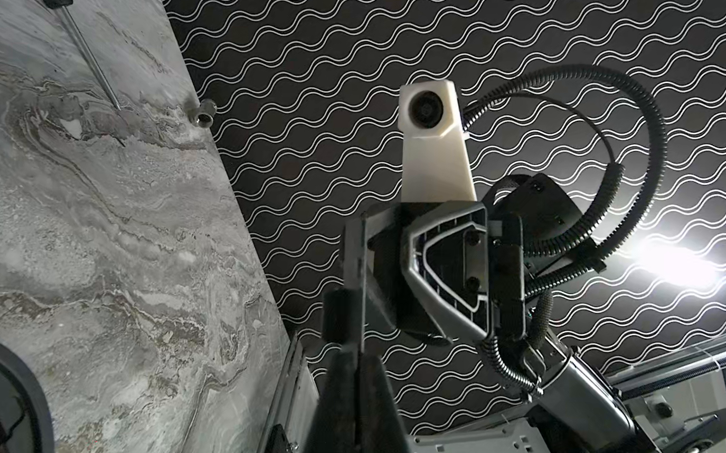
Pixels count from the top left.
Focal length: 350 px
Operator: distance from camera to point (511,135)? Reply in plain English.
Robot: The range from the camera to point (511,135) is 0.647 metres.
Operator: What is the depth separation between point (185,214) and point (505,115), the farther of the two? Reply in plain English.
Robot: The extra depth of point (505,115) over point (185,214) is 0.184 metres.
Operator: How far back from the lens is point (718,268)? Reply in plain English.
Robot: The distance between the lens and point (718,268) is 0.706 metres.
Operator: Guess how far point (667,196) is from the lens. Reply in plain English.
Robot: Looking through the camera, point (667,196) is about 0.675 metres away.
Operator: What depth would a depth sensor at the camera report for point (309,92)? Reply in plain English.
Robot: By my estimate, point (309,92) is 0.632 metres from the camera.
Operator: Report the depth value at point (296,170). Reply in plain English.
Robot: From where the picture was taken, point (296,170) is about 0.661 metres away.
